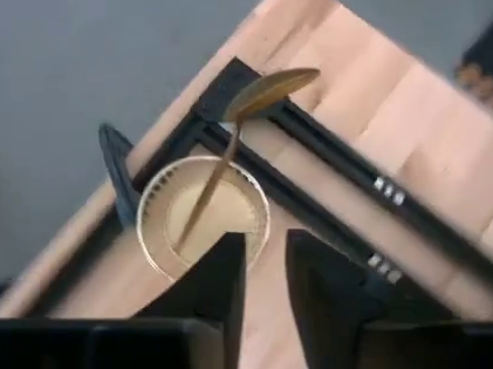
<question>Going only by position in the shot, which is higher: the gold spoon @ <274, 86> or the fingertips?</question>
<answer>The gold spoon @ <274, 86>.</answer>
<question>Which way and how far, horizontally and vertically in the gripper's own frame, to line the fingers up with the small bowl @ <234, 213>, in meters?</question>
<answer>0.010 meters to the left and 0.094 meters down.</answer>
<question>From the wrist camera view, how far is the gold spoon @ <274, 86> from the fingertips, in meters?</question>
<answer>0.091 meters.</answer>
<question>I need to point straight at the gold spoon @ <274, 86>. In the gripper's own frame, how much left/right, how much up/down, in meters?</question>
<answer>0.008 meters to the right and 0.032 meters up.</answer>
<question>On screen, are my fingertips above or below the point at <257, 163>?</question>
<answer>Below.</answer>
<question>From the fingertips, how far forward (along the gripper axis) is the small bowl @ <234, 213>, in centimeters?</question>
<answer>20.7 centimeters.</answer>
